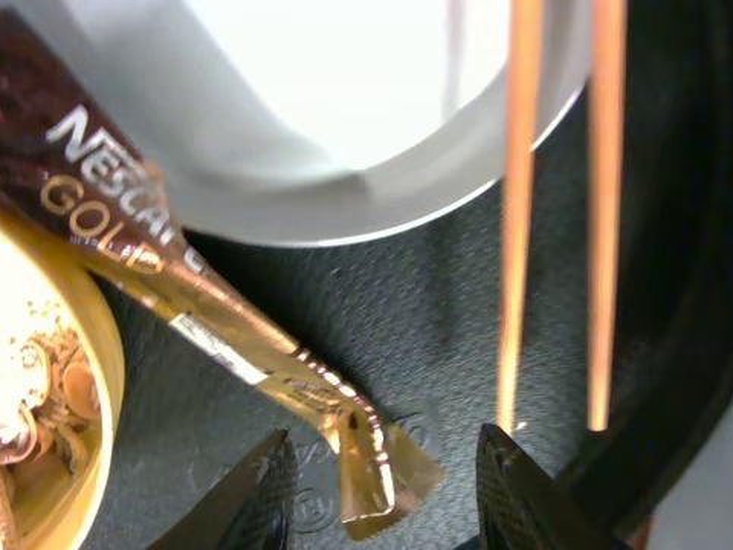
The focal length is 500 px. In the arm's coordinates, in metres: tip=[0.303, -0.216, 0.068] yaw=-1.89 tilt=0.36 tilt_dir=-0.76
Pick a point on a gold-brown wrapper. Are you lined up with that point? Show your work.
Gold-brown wrapper: pixel (11, 136)
Where the gripper would land: (353, 348)
Offset right in the picture ≈ -0.078 m
Offset up in the picture ≈ 0.061 m
Picture right, in the arm's axes = (cos(yaw), sin(yaw)) = (cos(-1.89), sin(-1.89)) = (-0.314, -0.949)
Picture up, in the arm's axes = (-sin(yaw), cos(yaw)) = (0.949, -0.314)
Move = offset right · picture right + offset up · picture up = -0.078 · (-0.314, -0.949) + 0.061 · (0.949, -0.314) = (0.082, 0.055) m
Target = tip + move = (0.303, -0.216) + (0.082, 0.055) = (0.385, -0.161) m
Length of the move = √(0.082² + 0.055²) = 0.099 m
Lined up (within 0.02 m)? 0.099 ≥ 0.02, so no
